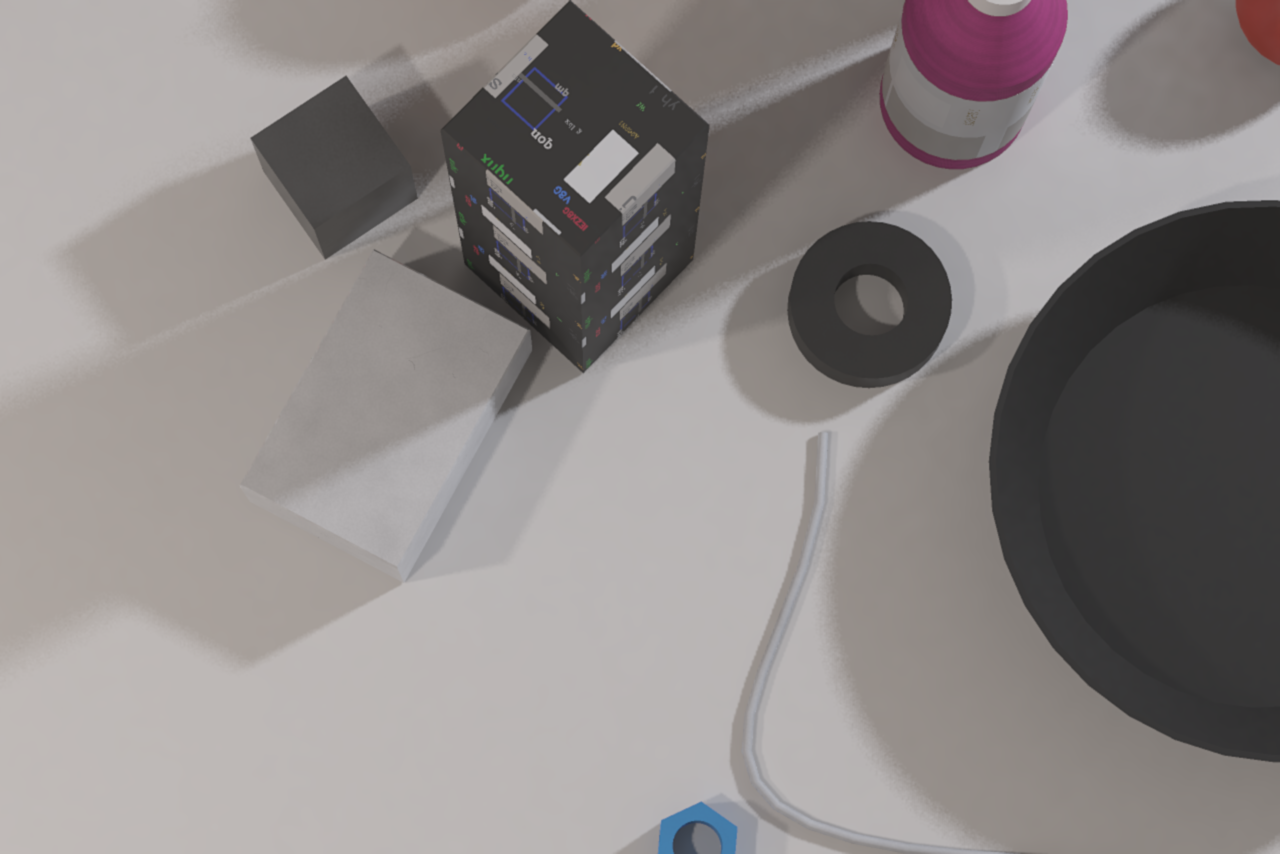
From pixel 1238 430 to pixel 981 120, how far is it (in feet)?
0.590

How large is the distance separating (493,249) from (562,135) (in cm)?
11.9

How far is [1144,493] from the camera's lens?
122.7 centimetres

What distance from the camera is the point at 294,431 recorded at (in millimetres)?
1192

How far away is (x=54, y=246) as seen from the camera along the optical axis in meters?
1.247

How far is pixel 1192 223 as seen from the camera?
1214 millimetres

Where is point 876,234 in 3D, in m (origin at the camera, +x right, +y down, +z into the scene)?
(0.103, -0.084, 1.234)

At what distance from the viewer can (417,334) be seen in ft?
3.942

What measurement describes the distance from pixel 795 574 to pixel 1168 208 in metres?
0.235

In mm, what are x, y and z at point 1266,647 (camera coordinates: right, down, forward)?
(268, 94, 1214)

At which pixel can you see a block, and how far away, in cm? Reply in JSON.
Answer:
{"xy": [335, 167], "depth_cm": 120.5}

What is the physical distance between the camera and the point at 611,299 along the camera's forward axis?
1162 mm

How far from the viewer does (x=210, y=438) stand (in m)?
1.231

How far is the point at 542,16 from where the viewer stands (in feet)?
4.174

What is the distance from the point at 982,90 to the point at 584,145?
0.620ft
